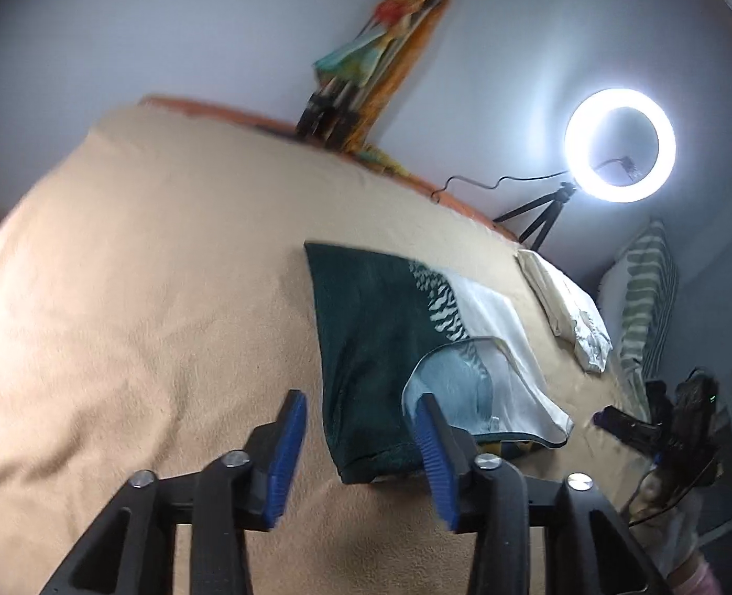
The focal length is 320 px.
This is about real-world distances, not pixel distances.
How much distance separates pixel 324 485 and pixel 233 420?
6.5 cm

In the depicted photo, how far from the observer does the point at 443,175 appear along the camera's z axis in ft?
1.921

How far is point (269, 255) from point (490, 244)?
1.423 feet

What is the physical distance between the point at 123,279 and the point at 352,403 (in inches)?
6.90

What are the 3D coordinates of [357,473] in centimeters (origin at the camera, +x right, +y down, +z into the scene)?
(-0.4, 10.5, 17.1)

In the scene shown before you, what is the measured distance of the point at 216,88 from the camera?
0.382 m

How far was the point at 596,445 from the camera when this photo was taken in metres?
0.355

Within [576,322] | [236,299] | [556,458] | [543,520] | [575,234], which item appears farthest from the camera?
[575,234]

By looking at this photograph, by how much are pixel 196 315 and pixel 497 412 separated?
243 millimetres

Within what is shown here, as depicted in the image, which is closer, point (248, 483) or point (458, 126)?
point (248, 483)

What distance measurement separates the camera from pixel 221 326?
0.192 meters

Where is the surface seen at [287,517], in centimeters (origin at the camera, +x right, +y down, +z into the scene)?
(-4.1, 11.9, 14.0)

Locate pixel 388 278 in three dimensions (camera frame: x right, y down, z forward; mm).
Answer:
(20, -17, 286)

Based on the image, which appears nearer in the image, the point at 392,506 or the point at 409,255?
the point at 392,506

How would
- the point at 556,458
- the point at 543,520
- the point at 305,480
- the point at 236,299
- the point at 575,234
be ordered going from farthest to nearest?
the point at 575,234 > the point at 556,458 > the point at 236,299 > the point at 305,480 > the point at 543,520

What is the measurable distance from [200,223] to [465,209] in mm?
525

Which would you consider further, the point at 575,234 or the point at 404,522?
the point at 575,234

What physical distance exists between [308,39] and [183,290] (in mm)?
416

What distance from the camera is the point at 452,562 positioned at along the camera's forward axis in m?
0.161

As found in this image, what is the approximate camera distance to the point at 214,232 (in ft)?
0.767

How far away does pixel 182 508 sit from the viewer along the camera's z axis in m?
0.058

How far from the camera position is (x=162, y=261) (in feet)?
0.633

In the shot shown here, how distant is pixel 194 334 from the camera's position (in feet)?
0.581
